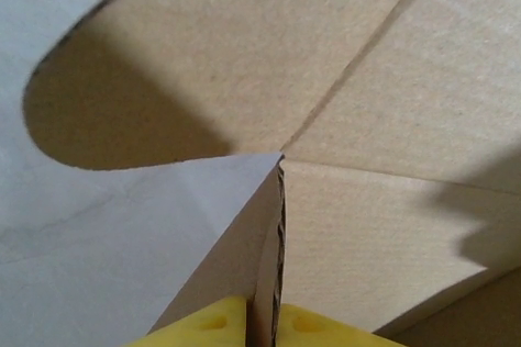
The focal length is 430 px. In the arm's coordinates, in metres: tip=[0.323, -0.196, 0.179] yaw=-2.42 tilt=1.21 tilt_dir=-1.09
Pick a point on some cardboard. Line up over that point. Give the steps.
Cardboard: at (401, 44)
Going straight down, the gripper lands: below the image
Gap right in the image ~ -0.011 m
Gap up in the image ~ 0.024 m
Image right, in the arm's axes = (cos(yaw), sin(yaw)) = (cos(-2.42), sin(-2.42)) = (-0.751, -0.661)
Image up, in the arm's axes = (-sin(yaw), cos(yaw)) = (0.661, -0.751)
Move = gap right * image right + gap up * image up = -0.011 * (-0.751, -0.661) + 0.024 * (0.661, -0.751) = (0.024, -0.011) m
Goal = tip + move = (0.323, -0.196) + (0.024, -0.011) = (0.347, -0.207) m
Distance to move = sqrt(0.024**2 + (-0.011)**2) = 0.026 m
Lined up to begin with (within 0.02 m)? 0.026 >= 0.02, so no
